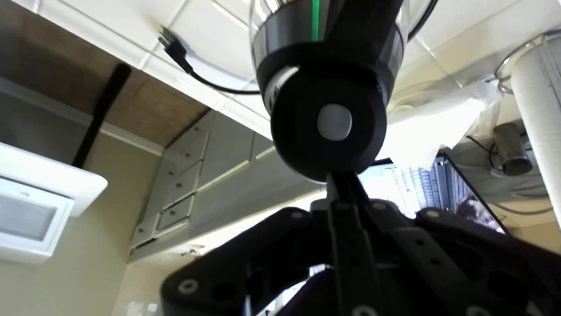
In this image, the depth of the point at <174, 162> is roughly 227cm.
The distance from the camera to the point at <374, 168> is 76cm.
The distance between the lens and the point at <393, 112> is 59cm.
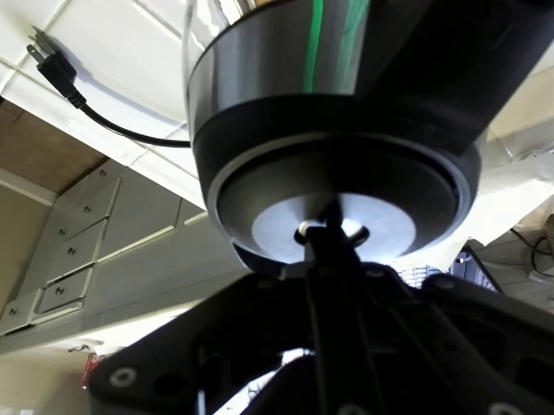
In this image, the depth of the point at <388, 158> is roughly 14cm.
The distance from the camera to the point at <319, 61> is 13cm.
The distance between the lens and the point at <85, 61> is 39cm.
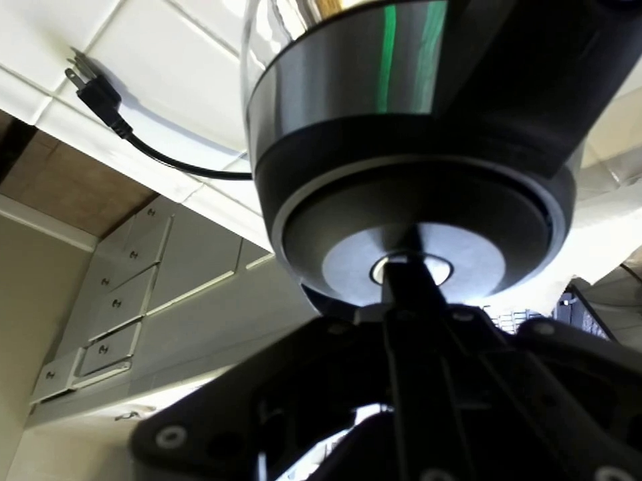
In this image, the depth of the point at <572, 262> is roughly 50cm.
The distance from the camera to the point at <437, 110> is 13cm.
The distance between the lens and the point at <572, 210> is 16cm.
